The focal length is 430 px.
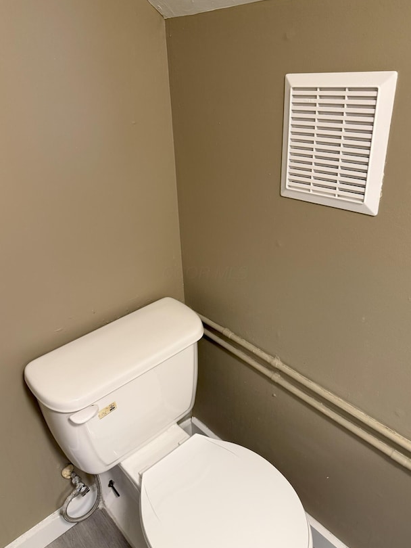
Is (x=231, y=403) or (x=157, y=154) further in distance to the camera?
(x=231, y=403)

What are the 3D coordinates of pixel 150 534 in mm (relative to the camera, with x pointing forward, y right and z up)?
(1029, -131, -616)

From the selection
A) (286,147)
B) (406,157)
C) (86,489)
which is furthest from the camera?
(86,489)

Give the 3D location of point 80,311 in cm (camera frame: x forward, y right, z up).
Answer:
(126, -36, -11)

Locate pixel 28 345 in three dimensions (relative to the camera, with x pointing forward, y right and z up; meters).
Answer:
(1.17, -0.48, -0.19)

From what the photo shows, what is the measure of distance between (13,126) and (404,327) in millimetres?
967

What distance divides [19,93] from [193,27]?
1.51 feet

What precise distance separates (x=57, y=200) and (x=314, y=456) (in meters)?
1.01

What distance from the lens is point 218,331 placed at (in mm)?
1436

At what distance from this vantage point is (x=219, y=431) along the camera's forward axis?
1646 millimetres

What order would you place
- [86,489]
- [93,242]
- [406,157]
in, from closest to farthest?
[406,157]
[93,242]
[86,489]

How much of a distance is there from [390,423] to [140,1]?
121 cm

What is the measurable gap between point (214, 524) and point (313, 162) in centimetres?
87

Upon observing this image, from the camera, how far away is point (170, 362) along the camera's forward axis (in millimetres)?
1229

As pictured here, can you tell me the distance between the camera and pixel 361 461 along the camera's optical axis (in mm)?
1134

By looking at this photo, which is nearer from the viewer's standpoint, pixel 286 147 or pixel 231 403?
pixel 286 147

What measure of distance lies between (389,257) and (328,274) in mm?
162

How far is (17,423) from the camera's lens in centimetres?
123

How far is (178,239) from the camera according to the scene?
144cm

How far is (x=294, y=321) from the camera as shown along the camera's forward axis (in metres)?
1.16

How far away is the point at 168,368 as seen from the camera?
1233 mm

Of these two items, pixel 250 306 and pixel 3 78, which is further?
pixel 250 306

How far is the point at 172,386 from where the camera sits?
1.27 metres
